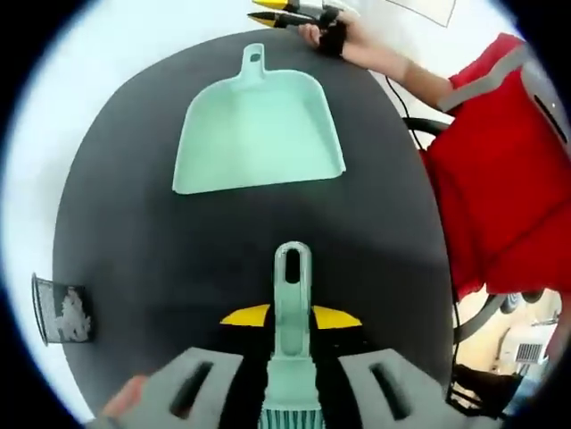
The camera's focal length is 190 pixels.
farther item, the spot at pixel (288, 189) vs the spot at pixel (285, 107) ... the spot at pixel (285, 107)
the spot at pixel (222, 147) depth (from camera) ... 16.0 cm
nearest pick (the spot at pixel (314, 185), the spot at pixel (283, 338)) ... the spot at pixel (283, 338)
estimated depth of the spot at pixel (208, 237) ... 13.9 cm
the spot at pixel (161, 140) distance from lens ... 17.5 cm
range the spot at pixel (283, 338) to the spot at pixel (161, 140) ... 24.1 cm
